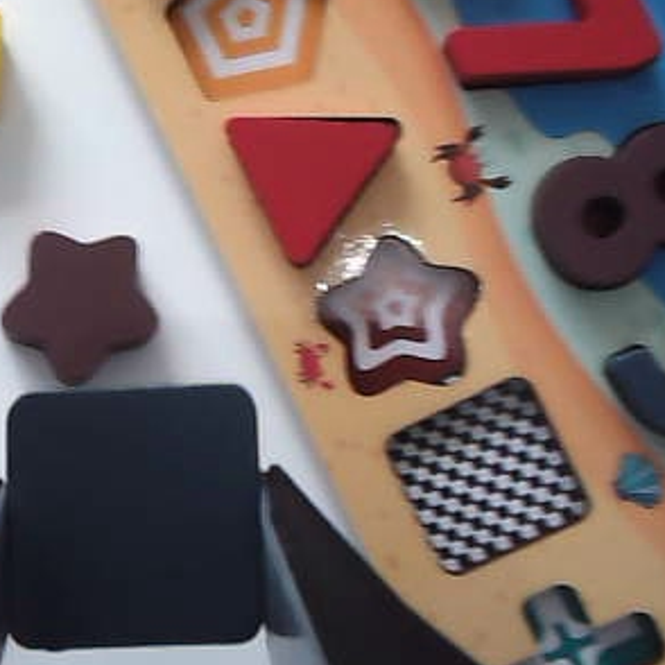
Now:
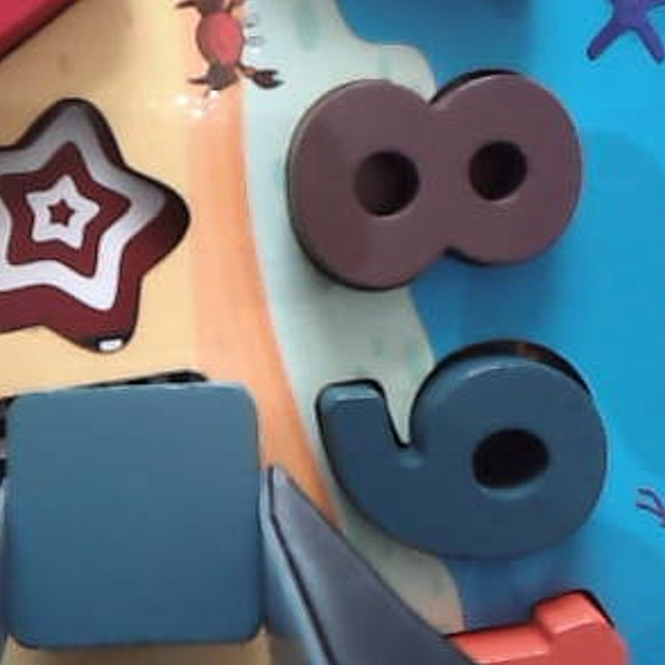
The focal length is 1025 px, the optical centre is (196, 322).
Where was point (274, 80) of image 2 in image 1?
[506, 181]
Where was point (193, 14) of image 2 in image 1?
[443, 162]
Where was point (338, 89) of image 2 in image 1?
[550, 172]
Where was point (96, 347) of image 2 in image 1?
[444, 382]
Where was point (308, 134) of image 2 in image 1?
[541, 205]
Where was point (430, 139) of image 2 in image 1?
[622, 180]
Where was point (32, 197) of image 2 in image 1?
[375, 304]
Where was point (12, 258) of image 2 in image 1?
[373, 345]
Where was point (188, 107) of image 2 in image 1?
[457, 216]
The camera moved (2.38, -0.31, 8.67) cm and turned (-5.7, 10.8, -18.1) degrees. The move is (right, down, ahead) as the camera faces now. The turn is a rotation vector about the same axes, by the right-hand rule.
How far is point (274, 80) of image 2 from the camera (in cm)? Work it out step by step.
Match in image 1: (506, 181)
Lens distortion: small
With the camera's turn undone = (506, 181) rotated by (5.7, -10.8, 18.1) degrees = (353, 156)
Disparity in x = 353 − 274 = 79 px
Pixels from centre = 353 − 196 = 157 px
Depth = (focal length × move right − pixels from centre × move ahead) ÷ disparity = (1025 × 2.38 − 157 × 8.67) ÷ 79 = (2439.5 − 1361.19) ÷ 79 = 1078.31 ÷ 79 = 13.6 cm
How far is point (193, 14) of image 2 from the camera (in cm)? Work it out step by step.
Match in image 1: (443, 162)
Lens distortion: small
With the camera's turn undone = (443, 162) rotated by (5.7, -10.8, 18.1) degrees = (303, 118)
Disparity in x = 303 − 193 = 110 px
Pixels from centre = 303 − 196 = 107 px
Depth = (focal length × move right − pixels from centre × move ahead) ÷ disparity = (1025 × 2.38 − 107 × 8.67) ÷ 110 = (2439.5 − 927.69) ÷ 110 = 1511.81 ÷ 110 = 13.7 cm
